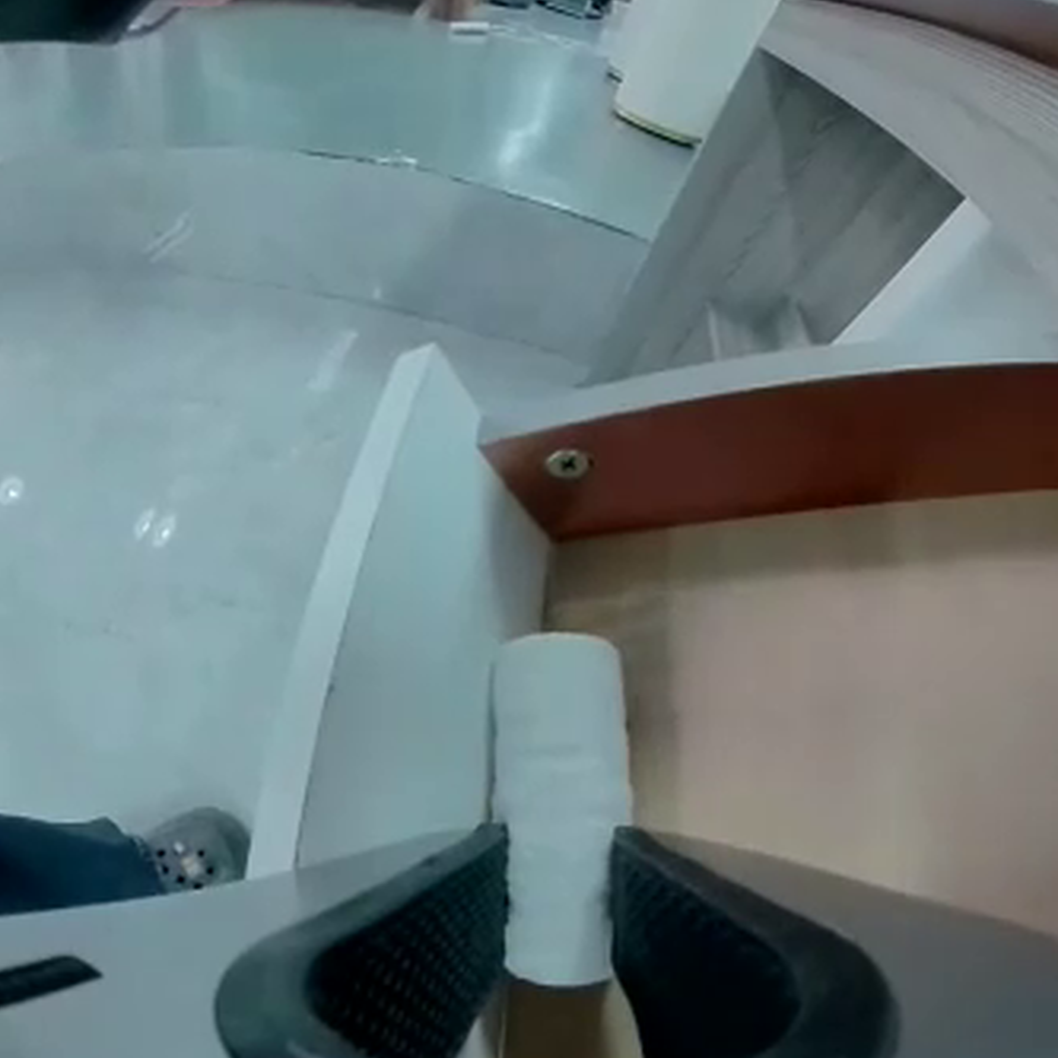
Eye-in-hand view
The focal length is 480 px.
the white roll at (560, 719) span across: 0.033 m
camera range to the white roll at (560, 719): 0.113 m
